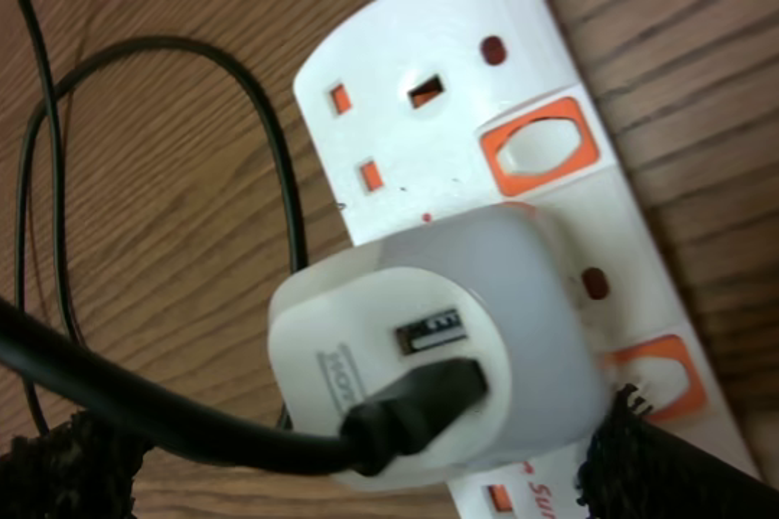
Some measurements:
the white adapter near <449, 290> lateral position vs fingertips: right 13 mm
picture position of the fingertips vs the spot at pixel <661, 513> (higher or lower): higher
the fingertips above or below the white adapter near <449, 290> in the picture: below
